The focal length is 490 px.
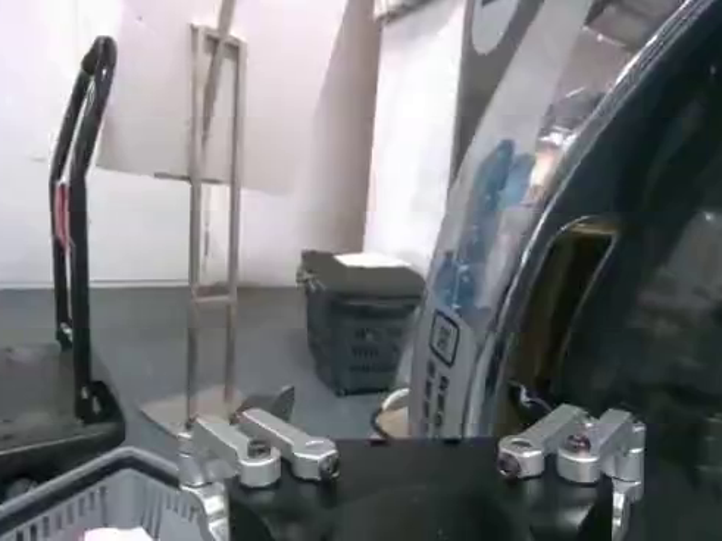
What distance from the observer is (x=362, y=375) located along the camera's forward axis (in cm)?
175.7

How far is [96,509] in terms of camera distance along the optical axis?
2.342 feet

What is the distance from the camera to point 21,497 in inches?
25.23

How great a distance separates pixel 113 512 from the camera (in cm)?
71.7

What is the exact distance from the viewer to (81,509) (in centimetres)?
70.0

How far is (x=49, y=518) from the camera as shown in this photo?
659 millimetres

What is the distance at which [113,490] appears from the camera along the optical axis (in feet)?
2.367
